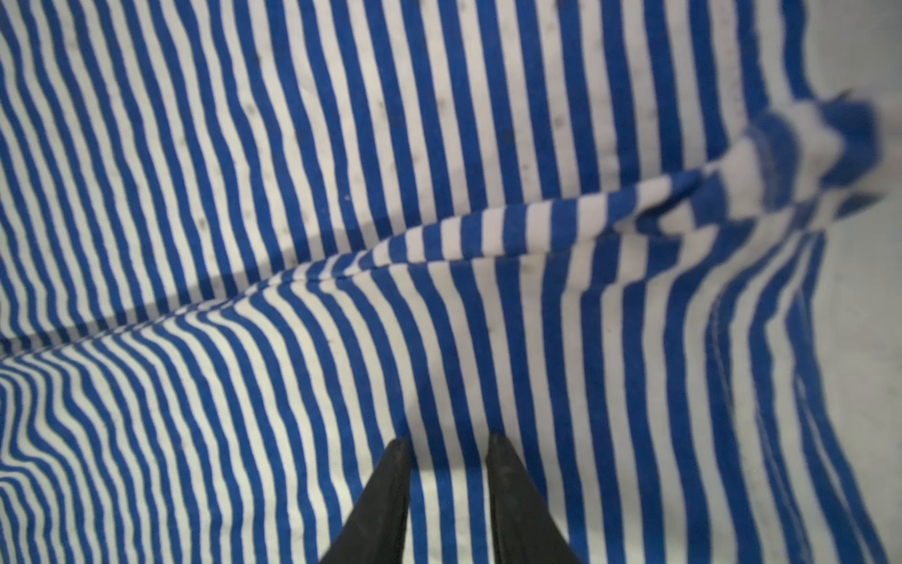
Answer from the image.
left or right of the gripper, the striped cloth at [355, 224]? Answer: Left!
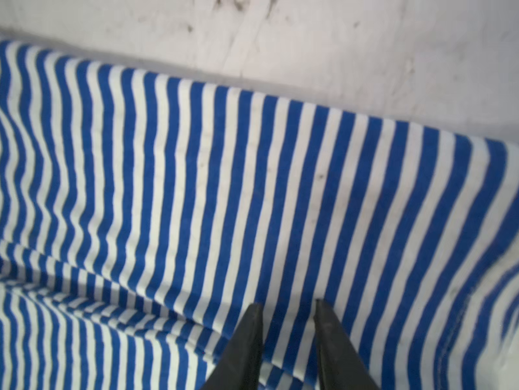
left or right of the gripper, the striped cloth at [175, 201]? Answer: Left!
